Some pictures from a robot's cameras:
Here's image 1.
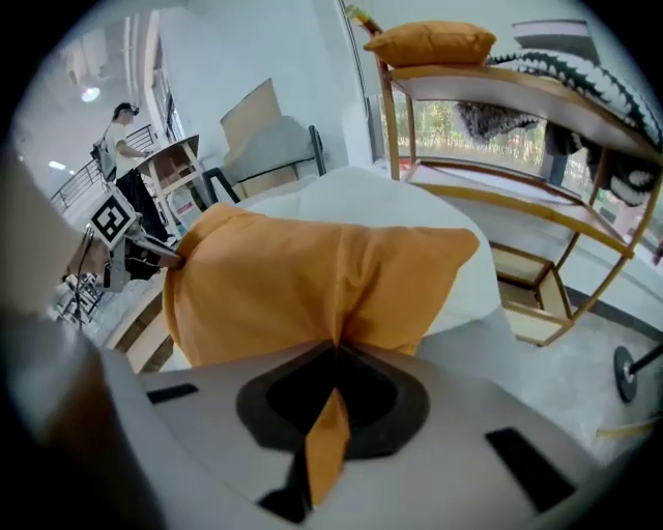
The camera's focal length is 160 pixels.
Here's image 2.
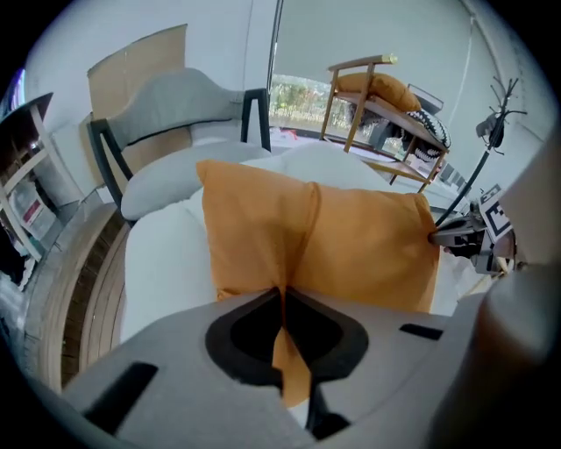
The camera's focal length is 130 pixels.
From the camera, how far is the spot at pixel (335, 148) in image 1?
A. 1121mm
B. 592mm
B
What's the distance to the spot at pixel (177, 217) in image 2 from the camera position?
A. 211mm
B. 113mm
A
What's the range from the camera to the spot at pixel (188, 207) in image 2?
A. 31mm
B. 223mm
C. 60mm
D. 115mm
B
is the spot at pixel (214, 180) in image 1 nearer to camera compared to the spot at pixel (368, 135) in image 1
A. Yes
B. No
B
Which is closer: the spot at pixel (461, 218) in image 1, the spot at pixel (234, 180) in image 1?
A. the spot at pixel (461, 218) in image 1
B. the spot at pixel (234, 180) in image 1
A
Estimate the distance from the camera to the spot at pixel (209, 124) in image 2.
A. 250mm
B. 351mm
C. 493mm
C
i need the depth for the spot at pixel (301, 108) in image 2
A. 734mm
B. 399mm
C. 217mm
A
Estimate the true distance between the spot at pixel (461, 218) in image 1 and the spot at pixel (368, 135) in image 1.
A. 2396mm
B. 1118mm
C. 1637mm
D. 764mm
D
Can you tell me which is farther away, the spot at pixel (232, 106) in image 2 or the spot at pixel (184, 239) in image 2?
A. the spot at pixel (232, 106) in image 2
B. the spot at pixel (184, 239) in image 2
A
